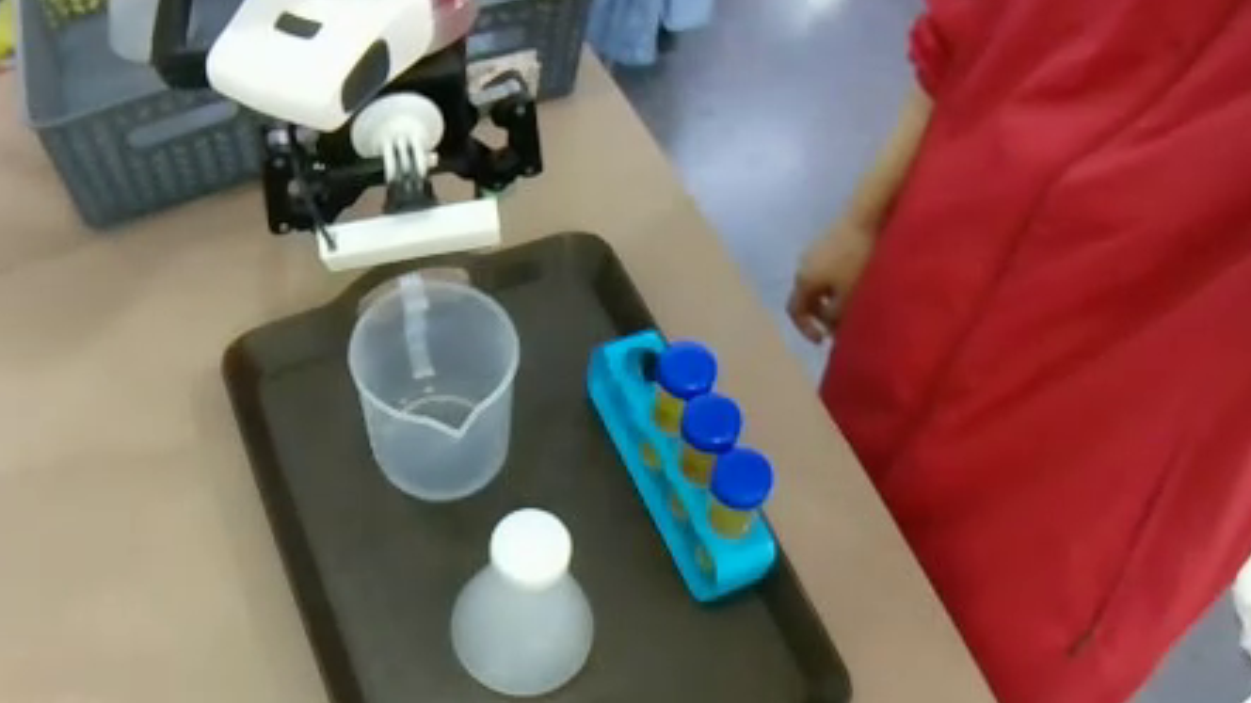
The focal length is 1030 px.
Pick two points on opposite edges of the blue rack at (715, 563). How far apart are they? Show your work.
Physical size ≈ 17.4 cm
Edge pixels: (615, 342), (745, 589)
Apparent size = √((745 - 615)² + (589 - 342)²) = 279 px
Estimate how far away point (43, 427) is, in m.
0.668
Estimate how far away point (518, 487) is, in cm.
65.8
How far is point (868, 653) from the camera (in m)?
0.618
